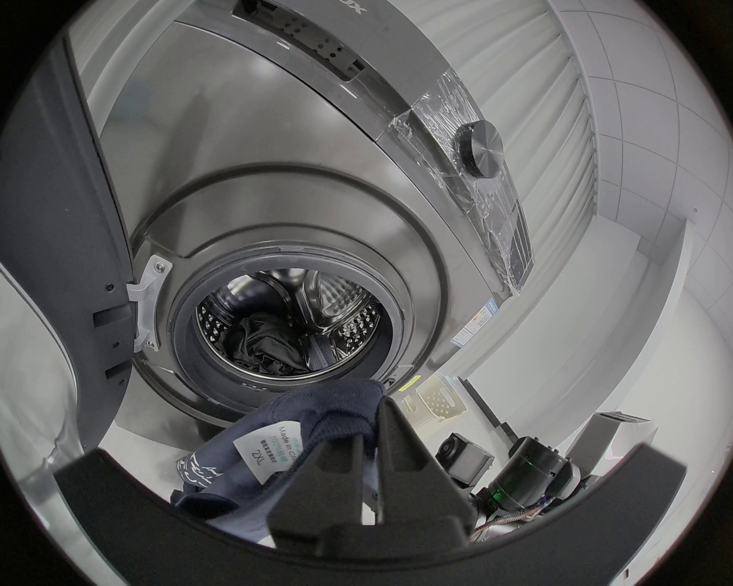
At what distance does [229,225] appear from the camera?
0.142 meters

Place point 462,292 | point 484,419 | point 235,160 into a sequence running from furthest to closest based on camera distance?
point 484,419
point 462,292
point 235,160

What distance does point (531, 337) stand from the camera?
1.813m

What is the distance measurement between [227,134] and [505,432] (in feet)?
9.573

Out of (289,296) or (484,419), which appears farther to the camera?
(484,419)

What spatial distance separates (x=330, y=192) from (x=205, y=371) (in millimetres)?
307

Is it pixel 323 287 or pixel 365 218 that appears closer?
pixel 365 218

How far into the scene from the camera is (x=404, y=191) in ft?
0.542

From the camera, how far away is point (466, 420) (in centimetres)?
149.7

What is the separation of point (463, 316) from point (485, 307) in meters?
0.055

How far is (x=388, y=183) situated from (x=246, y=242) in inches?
5.27

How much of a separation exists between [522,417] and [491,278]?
8.279ft

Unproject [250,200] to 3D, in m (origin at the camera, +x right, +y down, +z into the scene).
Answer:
(-0.094, -0.074, 0.137)

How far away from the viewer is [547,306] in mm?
1761

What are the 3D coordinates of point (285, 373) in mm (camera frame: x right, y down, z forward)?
(-181, 182, 406)

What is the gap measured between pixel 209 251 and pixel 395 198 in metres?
0.174

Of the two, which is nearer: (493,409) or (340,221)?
(340,221)

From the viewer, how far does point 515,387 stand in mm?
1780

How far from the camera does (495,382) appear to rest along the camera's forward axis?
195.2cm

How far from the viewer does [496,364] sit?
2.006 m

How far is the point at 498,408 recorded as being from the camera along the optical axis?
1833 mm

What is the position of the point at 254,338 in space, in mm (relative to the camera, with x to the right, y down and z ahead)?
(-238, 98, 382)

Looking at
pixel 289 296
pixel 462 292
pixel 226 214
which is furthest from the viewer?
pixel 289 296
